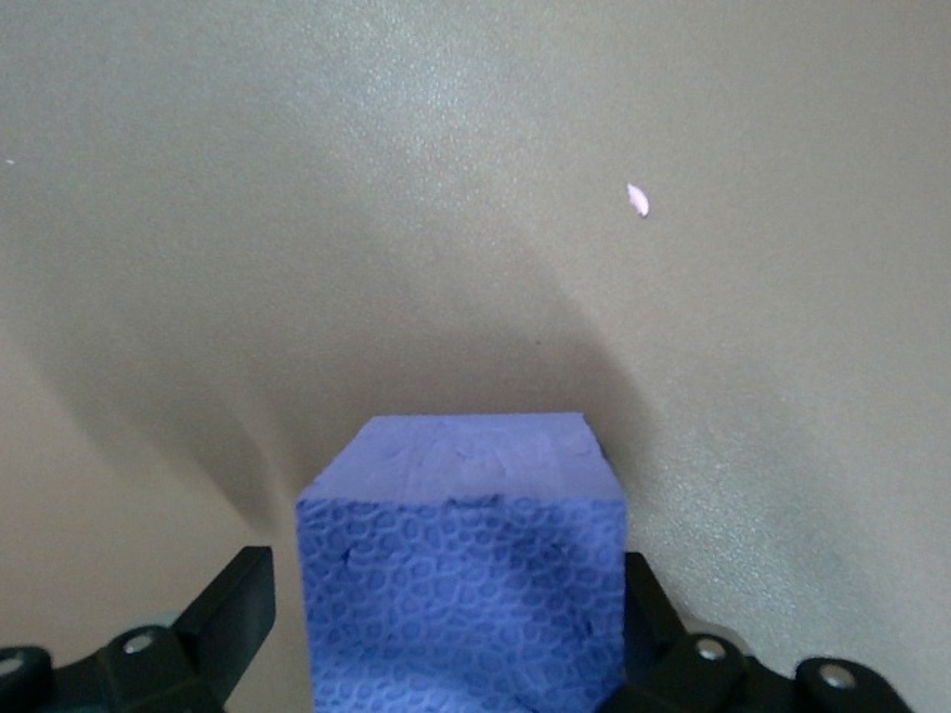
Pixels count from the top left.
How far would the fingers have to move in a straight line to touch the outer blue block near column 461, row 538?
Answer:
70 mm
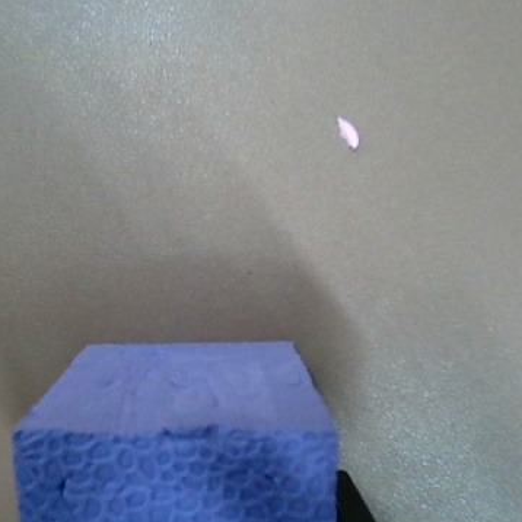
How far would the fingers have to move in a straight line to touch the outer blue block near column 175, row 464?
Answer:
70 mm
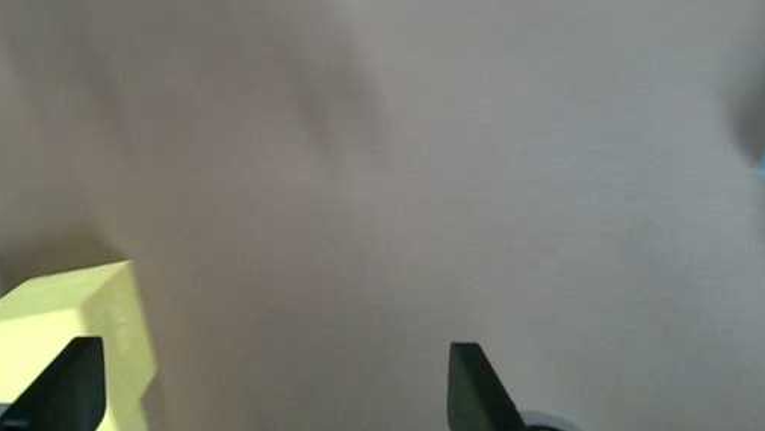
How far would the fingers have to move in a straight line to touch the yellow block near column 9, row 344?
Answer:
151 mm
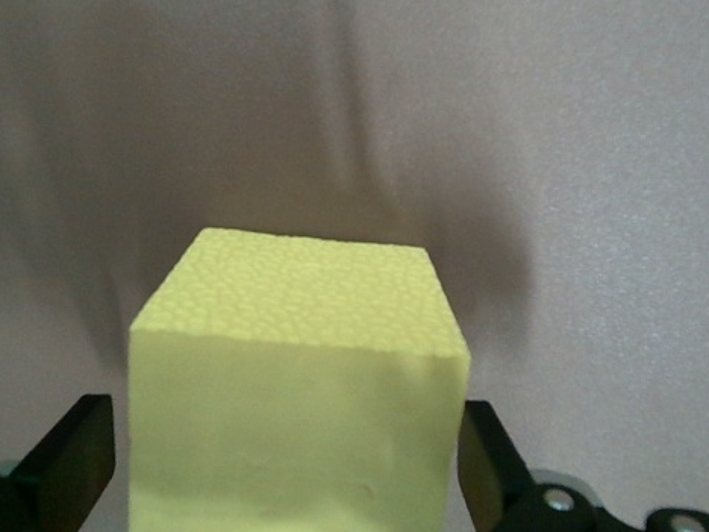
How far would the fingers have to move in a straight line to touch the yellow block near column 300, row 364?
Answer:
70 mm
